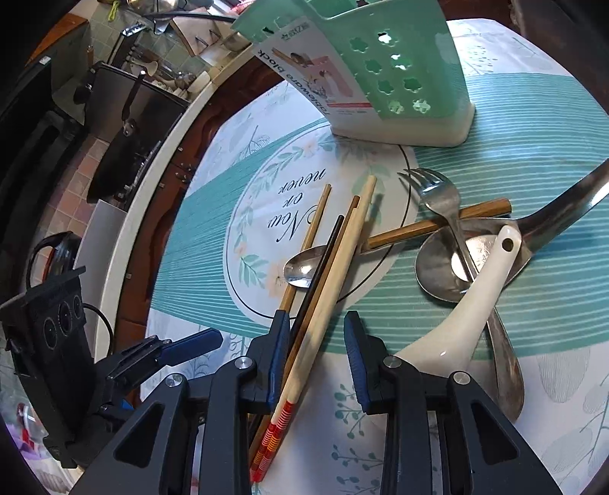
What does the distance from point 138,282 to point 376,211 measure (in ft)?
1.824

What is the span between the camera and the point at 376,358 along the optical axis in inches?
3.37

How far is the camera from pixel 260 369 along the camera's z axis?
8.1cm

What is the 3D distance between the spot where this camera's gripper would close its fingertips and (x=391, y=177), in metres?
0.106

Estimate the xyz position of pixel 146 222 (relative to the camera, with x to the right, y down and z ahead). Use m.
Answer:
(-0.437, -0.104, 0.494)

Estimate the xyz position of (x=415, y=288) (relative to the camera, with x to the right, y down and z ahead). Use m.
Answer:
(0.053, 0.014, 0.111)

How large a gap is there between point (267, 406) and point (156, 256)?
587 mm

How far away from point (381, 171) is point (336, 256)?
0.071m

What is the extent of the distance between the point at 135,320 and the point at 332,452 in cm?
52.4

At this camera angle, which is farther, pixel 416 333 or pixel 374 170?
pixel 374 170

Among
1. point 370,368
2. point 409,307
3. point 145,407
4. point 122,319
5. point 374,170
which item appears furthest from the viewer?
point 122,319

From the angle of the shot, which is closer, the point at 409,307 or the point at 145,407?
the point at 145,407

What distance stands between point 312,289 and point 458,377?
0.295 ft

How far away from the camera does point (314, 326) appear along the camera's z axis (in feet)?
0.396

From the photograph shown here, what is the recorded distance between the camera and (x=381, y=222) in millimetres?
135

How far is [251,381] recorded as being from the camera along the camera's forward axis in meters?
0.075

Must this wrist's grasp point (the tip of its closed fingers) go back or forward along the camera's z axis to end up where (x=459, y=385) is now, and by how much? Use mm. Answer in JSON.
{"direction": "back", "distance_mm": 67}

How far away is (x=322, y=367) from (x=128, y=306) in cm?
51.4

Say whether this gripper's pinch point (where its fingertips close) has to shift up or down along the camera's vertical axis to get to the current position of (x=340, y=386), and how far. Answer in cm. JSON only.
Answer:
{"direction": "down", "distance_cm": 3.2}

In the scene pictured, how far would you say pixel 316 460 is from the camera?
0.333 ft

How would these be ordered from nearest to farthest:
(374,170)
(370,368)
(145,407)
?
1. (145,407)
2. (370,368)
3. (374,170)

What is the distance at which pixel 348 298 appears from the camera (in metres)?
0.131

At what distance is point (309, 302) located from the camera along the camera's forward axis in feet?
0.429

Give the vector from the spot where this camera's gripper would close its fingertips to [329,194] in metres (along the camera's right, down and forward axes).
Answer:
(0.011, -0.086, 0.038)

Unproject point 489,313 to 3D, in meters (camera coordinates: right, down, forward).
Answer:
(0.078, 0.023, 0.079)

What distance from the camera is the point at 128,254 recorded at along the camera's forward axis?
1.387 ft
